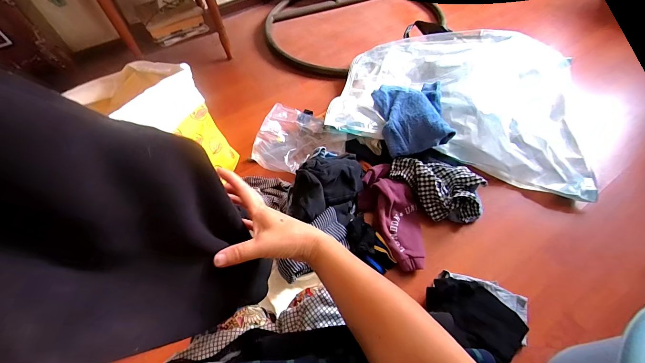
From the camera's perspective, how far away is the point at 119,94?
0.99m

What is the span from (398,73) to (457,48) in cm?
29.8

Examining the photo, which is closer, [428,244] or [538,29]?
[428,244]

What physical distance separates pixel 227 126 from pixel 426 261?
37.07 inches

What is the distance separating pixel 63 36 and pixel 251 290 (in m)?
1.80

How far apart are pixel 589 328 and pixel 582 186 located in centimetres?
44.1

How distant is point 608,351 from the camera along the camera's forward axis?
460 millimetres

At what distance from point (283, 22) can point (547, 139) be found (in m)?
1.50

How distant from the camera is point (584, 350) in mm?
525

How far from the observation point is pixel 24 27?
1035 millimetres

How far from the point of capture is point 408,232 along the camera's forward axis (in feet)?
2.83

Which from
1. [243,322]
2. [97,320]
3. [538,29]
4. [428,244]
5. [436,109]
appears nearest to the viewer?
[97,320]

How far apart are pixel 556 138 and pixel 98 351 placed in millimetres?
1349

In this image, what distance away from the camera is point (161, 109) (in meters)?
0.77

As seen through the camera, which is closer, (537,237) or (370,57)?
(537,237)

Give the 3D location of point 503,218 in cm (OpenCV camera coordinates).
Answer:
(60.4, 12.3, 93.8)

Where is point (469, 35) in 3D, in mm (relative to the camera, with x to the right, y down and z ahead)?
(661, -657, 1266)

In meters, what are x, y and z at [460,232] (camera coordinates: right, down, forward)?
(0.446, 0.165, 0.911)

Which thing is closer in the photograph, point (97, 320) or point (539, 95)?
point (97, 320)

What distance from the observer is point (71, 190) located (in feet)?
0.56

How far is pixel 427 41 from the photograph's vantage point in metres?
1.31

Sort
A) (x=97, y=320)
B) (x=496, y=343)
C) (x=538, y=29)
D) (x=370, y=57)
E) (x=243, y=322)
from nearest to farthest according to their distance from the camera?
(x=97, y=320)
(x=243, y=322)
(x=496, y=343)
(x=370, y=57)
(x=538, y=29)

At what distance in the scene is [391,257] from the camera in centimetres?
82.1
